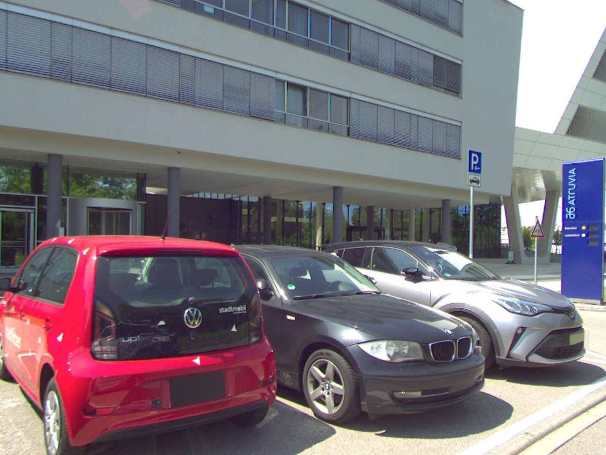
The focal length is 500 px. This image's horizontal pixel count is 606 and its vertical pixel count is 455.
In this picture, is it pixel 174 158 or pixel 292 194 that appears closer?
pixel 174 158

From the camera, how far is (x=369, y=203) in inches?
1305

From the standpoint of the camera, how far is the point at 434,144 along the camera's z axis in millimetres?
26614

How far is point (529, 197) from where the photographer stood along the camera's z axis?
5441 centimetres

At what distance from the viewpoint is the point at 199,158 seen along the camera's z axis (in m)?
18.7

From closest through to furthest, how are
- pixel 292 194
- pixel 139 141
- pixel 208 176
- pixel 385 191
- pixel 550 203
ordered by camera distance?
pixel 139 141
pixel 208 176
pixel 385 191
pixel 292 194
pixel 550 203

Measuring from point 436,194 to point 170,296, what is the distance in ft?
84.7

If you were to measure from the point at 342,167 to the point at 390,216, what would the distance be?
35121 mm

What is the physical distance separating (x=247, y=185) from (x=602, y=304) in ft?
49.7

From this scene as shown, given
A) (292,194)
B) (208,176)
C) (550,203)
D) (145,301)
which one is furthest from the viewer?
(550,203)

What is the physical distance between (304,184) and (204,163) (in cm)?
612

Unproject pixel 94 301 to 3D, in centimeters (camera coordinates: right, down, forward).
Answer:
(-131, 44, 302)

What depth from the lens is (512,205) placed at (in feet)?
148

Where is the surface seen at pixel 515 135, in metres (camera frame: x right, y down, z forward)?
(12.83, -5.30, 31.64)

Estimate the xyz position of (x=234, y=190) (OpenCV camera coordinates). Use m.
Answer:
(-3.62, -1.85, 25.81)

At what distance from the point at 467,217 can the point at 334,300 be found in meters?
51.2

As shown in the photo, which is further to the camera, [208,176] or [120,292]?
[208,176]

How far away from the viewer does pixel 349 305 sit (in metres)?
4.51

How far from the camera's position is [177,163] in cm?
1814

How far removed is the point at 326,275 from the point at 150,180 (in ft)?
57.4

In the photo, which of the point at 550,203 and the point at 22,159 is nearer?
the point at 22,159

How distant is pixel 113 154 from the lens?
1664 centimetres

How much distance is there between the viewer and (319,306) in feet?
14.9
